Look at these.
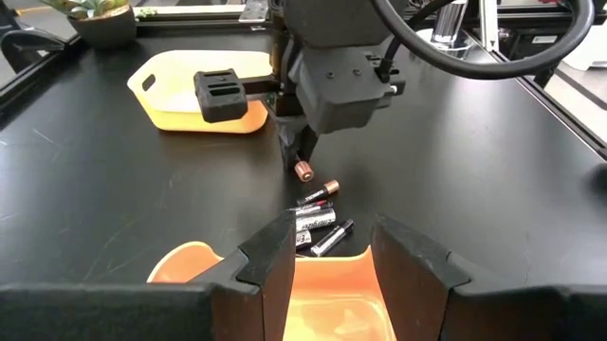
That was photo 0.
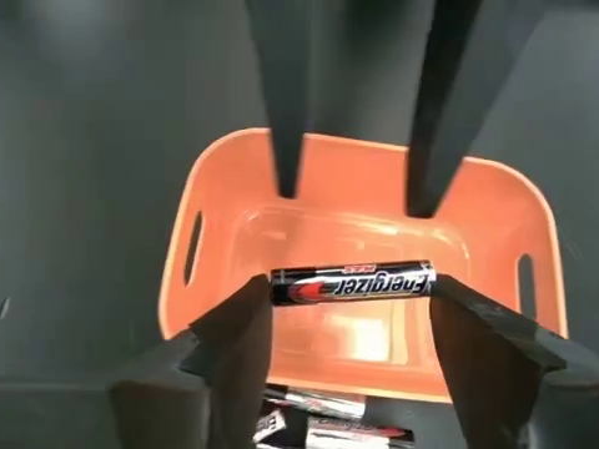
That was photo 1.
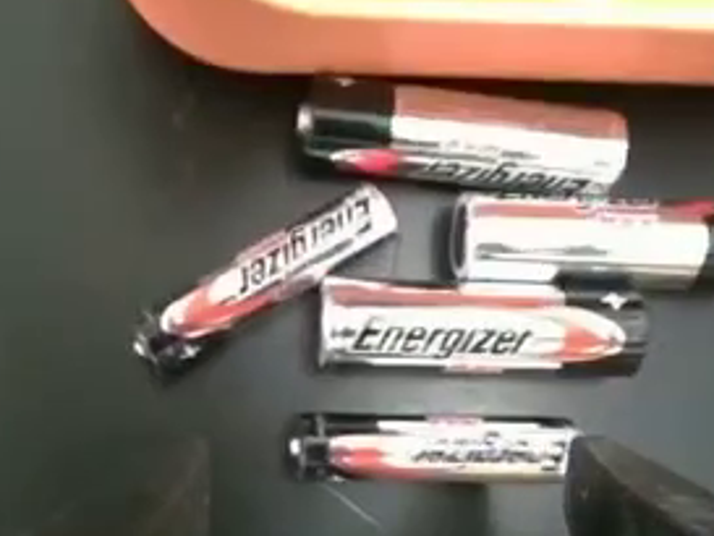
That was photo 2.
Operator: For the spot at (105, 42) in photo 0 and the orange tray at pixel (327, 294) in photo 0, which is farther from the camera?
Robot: The spot at (105, 42) in photo 0.
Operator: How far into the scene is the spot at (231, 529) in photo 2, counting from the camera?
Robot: 134 mm.
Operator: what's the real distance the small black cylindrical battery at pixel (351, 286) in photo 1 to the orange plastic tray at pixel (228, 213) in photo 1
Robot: 117 mm.
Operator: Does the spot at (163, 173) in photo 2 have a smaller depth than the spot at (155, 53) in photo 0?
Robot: Yes.
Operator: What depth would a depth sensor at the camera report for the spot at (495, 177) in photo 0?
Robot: 333 mm.
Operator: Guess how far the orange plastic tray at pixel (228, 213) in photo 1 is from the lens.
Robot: 209 mm.
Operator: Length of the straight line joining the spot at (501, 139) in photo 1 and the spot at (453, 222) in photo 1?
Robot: 82 mm.
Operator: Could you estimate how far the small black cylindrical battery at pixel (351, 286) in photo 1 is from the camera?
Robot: 105 mm.
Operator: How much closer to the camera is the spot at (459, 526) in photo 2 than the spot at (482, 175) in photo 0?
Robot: 196 mm.
